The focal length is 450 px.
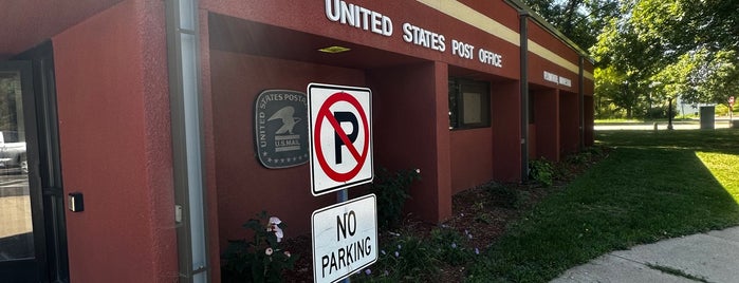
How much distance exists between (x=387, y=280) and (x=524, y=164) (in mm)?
6063

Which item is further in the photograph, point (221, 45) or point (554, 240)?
point (554, 240)

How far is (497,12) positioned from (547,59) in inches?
147

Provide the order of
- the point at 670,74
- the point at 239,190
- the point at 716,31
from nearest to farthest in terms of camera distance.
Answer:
the point at 239,190
the point at 716,31
the point at 670,74

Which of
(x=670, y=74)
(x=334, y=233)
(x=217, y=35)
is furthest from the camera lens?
(x=670, y=74)

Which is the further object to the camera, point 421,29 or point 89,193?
point 421,29

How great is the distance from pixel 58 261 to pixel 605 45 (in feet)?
65.2

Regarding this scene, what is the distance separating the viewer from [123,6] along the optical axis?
2545 millimetres

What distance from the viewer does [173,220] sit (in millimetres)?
2600

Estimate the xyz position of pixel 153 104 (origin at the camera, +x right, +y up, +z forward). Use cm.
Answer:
(-120, 21, 250)

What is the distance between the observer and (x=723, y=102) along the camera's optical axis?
3666 centimetres

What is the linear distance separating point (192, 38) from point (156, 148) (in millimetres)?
663

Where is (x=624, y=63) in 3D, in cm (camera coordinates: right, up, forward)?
(1043, 318, 1836)

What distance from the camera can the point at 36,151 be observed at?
12.9 feet

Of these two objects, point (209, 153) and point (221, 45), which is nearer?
point (209, 153)

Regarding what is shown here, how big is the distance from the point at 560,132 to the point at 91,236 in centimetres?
1412

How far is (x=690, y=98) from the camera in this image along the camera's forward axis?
84.7 ft

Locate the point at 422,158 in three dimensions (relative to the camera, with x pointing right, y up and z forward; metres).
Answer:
(0.69, -0.23, 5.82)

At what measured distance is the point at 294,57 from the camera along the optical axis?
489cm

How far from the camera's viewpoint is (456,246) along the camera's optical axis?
4699mm

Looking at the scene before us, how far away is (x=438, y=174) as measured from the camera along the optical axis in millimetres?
5742

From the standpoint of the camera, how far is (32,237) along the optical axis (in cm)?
418

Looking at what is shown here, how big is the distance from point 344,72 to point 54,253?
360cm
